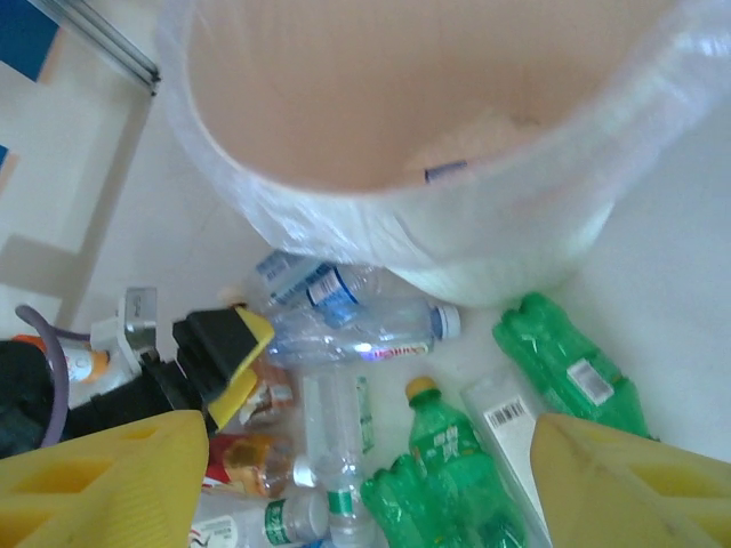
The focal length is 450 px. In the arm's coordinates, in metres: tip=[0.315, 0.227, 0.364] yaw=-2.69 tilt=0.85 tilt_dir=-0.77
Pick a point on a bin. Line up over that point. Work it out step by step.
Bin: pixel (311, 105)
Where the gripper would land: (500, 428)
Error right in the picture ≈ -0.108 m
Error up in the picture ≈ 0.235 m
Picture right, in the arm's axes = (cos(yaw), sin(yaw)) = (cos(-2.69), sin(-2.69)) = (-0.900, -0.436)
Picture up, in the arm's axes = (-sin(yaw), cos(yaw)) = (0.436, -0.900)
Move = error right * picture right + error up * picture up = -0.108 * (-0.900, -0.436) + 0.235 * (0.436, -0.900) = (0.200, -0.164) m
New position = tip + move = (0.315, 0.227) + (0.200, -0.164) = (0.515, 0.063) m
Distance to move = sqrt(0.200^2 + (-0.164)^2) = 0.259 m
Lined up before the move (within 0.02 m)? 0.259 >= 0.02, so no
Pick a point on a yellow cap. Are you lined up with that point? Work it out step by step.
Yellow cap: pixel (419, 385)
Where the gripper would land: (500, 428)
Error right in the picture ≈ -0.071 m
Error up in the picture ≈ 0.037 m
Picture right, in the arm's axes = (cos(yaw), sin(yaw)) = (cos(-2.69), sin(-2.69)) = (-0.900, -0.436)
Picture up, in the arm's axes = (-sin(yaw), cos(yaw)) = (0.436, -0.900)
Move = error right * picture right + error up * picture up = -0.071 * (-0.900, -0.436) + 0.037 * (0.436, -0.900) = (0.080, -0.002) m
New position = tip + move = (0.315, 0.227) + (0.080, -0.002) = (0.395, 0.225) m
Distance to move = sqrt(0.080^2 + (-0.002)^2) = 0.080 m
Lined up (within 0.02 m)? 0.080 >= 0.02, so no
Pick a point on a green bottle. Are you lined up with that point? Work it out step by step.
Green bottle: pixel (567, 368)
Where the gripper would land: (500, 428)
Error right in the picture ≈ 0.054 m
Error up in the picture ≈ 0.045 m
Picture right, in the arm's axes = (cos(yaw), sin(yaw)) = (cos(-2.69), sin(-2.69)) = (-0.900, -0.436)
Picture up, in the arm's axes = (-sin(yaw), cos(yaw)) = (0.436, -0.900)
Move = error right * picture right + error up * picture up = 0.054 * (-0.900, -0.436) + 0.045 * (0.436, -0.900) = (-0.029, -0.064) m
New position = tip + move = (0.315, 0.227) + (-0.029, -0.064) = (0.286, 0.163) m
Distance to move = sqrt((-0.029)^2 + (-0.064)^2) = 0.070 m
Lined up (within 0.02 m)? 0.070 >= 0.02, so no
